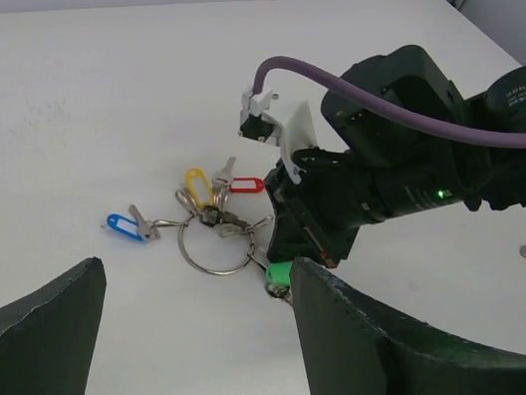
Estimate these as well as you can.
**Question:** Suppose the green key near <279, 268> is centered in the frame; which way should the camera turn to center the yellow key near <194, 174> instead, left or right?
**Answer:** left

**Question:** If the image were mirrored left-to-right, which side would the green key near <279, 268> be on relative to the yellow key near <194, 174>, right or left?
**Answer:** left

